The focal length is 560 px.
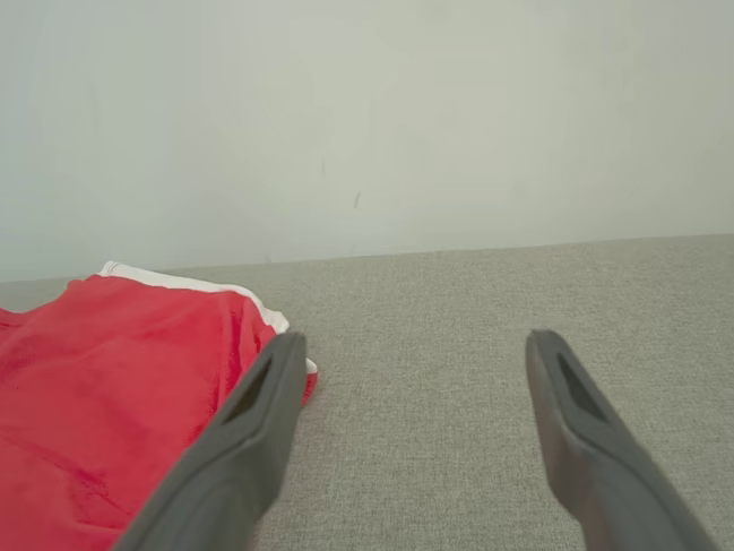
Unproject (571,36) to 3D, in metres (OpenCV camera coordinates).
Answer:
(0.197, -0.230, 0.518)

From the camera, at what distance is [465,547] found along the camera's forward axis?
0.221 m

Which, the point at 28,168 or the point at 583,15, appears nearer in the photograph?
the point at 583,15

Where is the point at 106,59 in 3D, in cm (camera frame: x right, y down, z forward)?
(-26.1, -21.8, 59.4)

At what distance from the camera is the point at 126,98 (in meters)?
0.609

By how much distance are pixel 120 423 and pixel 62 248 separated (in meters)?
0.486

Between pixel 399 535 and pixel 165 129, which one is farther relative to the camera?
pixel 165 129

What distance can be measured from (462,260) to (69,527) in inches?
12.45

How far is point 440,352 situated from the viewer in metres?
0.331

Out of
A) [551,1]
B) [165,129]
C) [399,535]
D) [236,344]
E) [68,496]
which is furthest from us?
[165,129]

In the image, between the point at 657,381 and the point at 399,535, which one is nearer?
the point at 399,535

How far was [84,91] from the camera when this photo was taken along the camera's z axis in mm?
611

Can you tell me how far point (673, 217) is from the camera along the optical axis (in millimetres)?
587

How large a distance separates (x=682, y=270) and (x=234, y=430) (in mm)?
403

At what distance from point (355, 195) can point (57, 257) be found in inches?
14.80

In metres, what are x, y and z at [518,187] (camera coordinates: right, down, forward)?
(0.166, -0.097, 0.596)

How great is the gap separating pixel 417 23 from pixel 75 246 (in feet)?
1.559

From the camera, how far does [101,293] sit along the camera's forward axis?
0.435 metres

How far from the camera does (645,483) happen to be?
69mm

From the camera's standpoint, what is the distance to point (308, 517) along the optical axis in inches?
9.60

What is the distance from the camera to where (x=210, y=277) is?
49.6 centimetres

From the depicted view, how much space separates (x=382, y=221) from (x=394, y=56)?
17.7cm

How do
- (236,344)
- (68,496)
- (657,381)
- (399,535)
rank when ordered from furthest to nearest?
1. (236,344)
2. (657,381)
3. (68,496)
4. (399,535)
